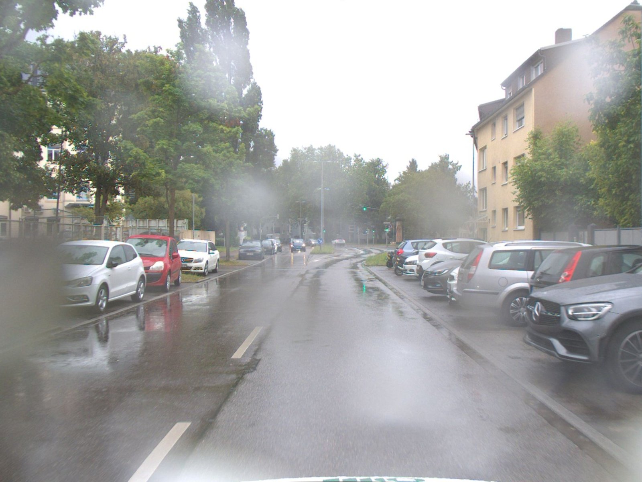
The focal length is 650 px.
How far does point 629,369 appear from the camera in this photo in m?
6.47

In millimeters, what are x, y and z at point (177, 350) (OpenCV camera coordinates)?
(-1972, 1431, 8989)

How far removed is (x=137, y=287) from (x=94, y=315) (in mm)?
2407

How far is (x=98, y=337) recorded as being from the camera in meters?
13.4

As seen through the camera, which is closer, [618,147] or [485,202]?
[618,147]

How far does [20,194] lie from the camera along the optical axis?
34.3 m

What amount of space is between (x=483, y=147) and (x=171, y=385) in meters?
40.1

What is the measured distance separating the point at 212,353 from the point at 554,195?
80.4 ft

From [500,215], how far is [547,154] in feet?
29.2

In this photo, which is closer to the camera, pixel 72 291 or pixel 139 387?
pixel 139 387

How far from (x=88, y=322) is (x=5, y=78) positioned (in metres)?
4.60

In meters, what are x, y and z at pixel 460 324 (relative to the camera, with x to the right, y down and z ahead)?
(2.52, 1.44, 11.67)

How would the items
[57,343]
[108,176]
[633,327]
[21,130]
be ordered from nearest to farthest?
[633,327], [57,343], [21,130], [108,176]

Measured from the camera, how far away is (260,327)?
11.4 metres

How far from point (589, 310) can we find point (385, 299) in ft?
32.8

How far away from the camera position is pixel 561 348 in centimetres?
684

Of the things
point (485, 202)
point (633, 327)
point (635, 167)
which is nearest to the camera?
point (633, 327)

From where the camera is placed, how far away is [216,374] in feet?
24.0

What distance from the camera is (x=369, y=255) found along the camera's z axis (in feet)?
128

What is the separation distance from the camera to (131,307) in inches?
590

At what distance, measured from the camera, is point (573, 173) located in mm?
28489

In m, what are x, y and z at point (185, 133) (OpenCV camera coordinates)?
(-4.94, -3.73, 23.77)

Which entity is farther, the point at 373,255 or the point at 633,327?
the point at 373,255
